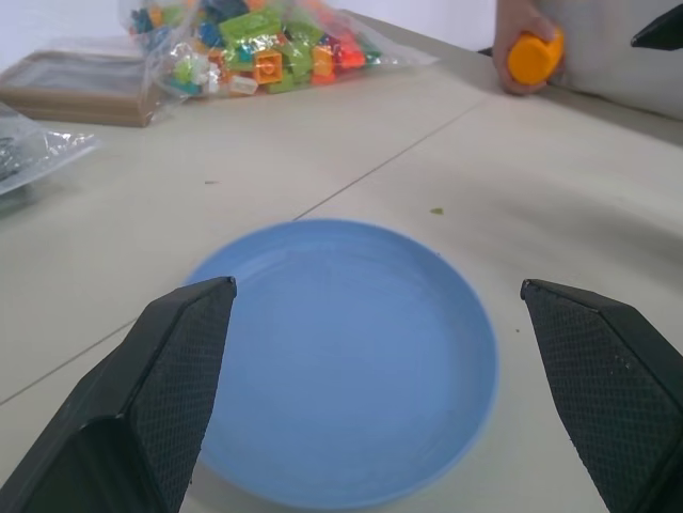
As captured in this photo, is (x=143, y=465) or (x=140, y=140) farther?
(x=140, y=140)

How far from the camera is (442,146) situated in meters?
0.476

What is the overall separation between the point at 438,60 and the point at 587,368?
2.306ft

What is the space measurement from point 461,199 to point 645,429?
352 mm

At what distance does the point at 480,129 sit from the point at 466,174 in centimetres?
11.6

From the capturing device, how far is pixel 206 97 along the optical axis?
53.0cm

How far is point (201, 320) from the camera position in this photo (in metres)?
0.082

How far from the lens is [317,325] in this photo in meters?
0.273

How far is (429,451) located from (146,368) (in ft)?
0.603

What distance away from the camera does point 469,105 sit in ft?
1.850

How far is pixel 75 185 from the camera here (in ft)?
1.228

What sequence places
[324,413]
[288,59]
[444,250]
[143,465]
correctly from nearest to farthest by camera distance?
[143,465] → [324,413] → [444,250] → [288,59]

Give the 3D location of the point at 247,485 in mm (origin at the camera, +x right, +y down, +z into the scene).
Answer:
(-44, 104, 191)

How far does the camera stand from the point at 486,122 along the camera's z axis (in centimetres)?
52.9

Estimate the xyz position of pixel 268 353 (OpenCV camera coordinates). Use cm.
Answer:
(-4.5, 5.7, 25.4)

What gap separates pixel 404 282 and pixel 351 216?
9.2 centimetres

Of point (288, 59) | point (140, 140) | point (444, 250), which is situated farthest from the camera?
point (288, 59)

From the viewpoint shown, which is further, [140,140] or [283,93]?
[283,93]

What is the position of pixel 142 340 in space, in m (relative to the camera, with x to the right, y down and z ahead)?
(-0.033, 0.014, 0.069)

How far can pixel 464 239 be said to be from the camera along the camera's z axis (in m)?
0.353

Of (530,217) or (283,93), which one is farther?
(283,93)

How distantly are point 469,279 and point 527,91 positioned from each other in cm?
39.4

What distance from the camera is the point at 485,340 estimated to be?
10.10 inches
